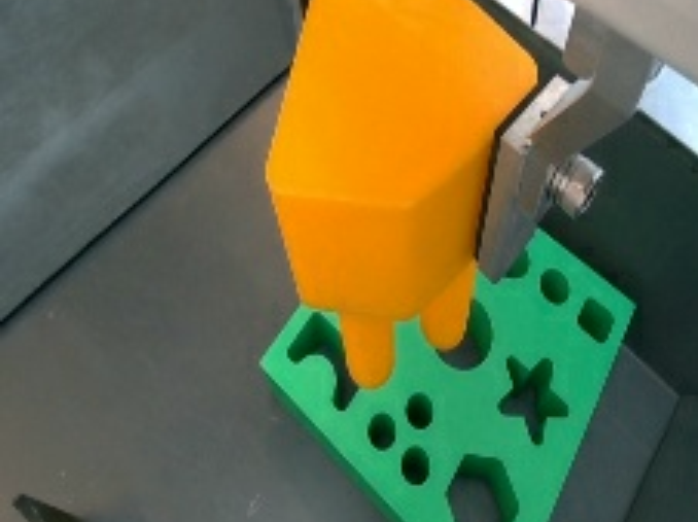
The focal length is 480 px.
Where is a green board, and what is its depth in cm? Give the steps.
Location: (501, 421)
Edge pixels: (372, 494), (603, 285)
Size in pixels = sqrt((603 - 372)^2 + (494 - 285)^2) = 312 px
Actual size ≈ 24.0 cm
Depth = focal length * actual size / size in pixels = 480 * 24.0 / 312 = 36.9 cm
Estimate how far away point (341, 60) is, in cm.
12.1
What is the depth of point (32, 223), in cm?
45.3
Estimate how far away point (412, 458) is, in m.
0.380
